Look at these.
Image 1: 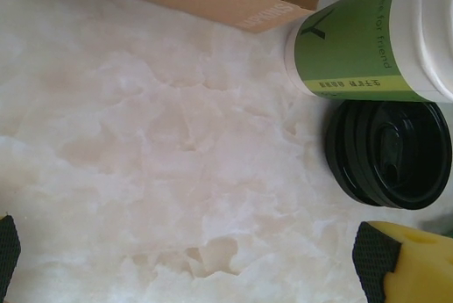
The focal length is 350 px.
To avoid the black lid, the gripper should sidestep left.
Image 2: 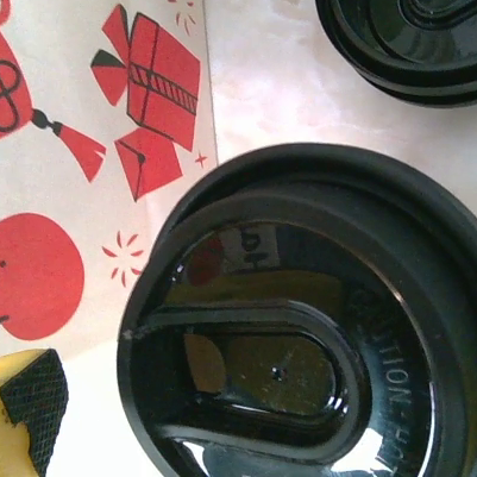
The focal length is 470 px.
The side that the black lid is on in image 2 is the right.
